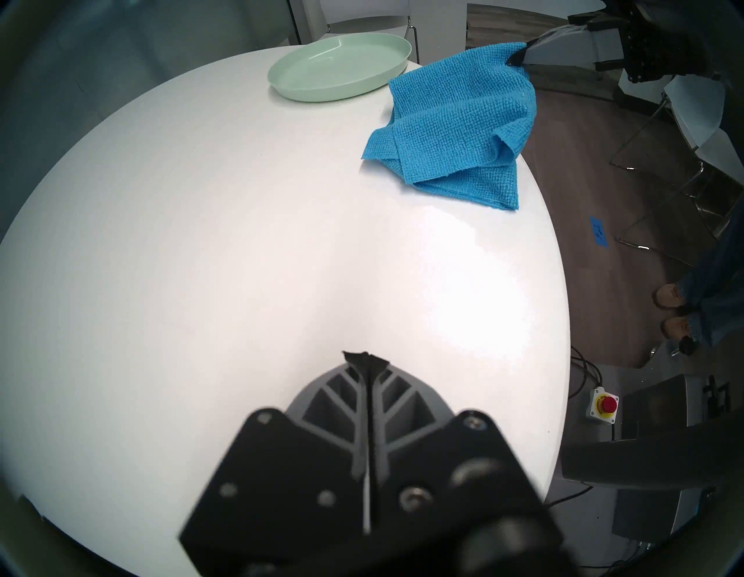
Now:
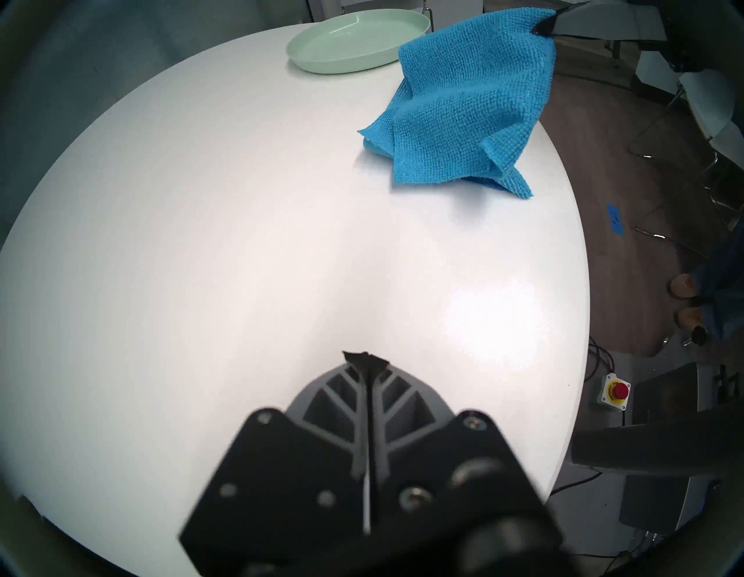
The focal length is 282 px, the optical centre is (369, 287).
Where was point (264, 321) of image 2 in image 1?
[245, 363]
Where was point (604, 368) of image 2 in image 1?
[592, 382]
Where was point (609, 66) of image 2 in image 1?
[592, 78]
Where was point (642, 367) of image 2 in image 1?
[629, 379]
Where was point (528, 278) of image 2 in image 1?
[509, 317]
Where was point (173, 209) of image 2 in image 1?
[154, 242]
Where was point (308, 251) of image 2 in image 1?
[289, 290]
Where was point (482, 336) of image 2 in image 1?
[463, 379]
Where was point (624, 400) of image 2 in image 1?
[613, 414]
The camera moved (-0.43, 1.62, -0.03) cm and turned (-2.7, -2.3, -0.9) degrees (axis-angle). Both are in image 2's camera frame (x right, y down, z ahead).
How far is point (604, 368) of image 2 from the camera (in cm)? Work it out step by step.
Same point in image 1: (592, 382)
Lens distortion: too large to triangulate
Depth ≈ 67.7 cm
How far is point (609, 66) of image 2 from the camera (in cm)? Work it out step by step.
Same point in image 1: (592, 78)
Lens distortion: too large to triangulate
Depth ≈ 150.2 cm
